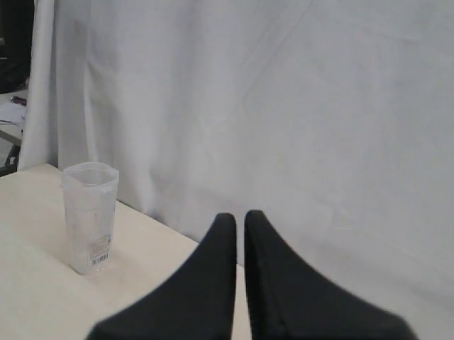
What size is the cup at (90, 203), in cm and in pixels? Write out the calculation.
True span ~ 18.3 cm
Endpoints: (90, 162), (90, 271)
Span in the image = 271 - 162 = 109 px
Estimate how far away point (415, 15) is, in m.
0.470
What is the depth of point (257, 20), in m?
0.564
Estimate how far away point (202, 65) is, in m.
0.623
